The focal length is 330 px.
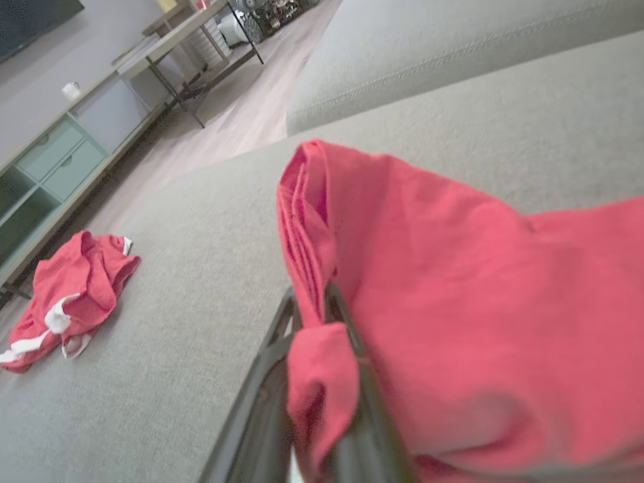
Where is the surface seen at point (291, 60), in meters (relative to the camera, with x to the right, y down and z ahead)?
(-0.189, -1.101, 2.095)

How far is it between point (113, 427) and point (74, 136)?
7.377 ft

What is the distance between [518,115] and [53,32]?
2.989 meters

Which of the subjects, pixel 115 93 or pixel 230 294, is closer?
pixel 230 294

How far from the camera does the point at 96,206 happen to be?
2.117 m

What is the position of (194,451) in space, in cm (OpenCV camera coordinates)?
(-7.5, 12.3, 18.1)

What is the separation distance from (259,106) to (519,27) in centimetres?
155.1

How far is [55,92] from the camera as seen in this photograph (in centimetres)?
210.3

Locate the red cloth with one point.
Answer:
(483, 302)

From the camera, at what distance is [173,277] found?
0.309 metres

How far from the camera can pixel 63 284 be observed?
35.1 cm

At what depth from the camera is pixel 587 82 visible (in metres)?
0.228

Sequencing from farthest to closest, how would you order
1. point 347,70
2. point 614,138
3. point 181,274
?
point 347,70 > point 181,274 > point 614,138

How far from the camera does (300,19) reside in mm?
2790

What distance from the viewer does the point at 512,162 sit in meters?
0.204

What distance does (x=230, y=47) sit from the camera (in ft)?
10.800

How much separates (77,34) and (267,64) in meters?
1.343

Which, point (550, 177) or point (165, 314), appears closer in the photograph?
point (550, 177)
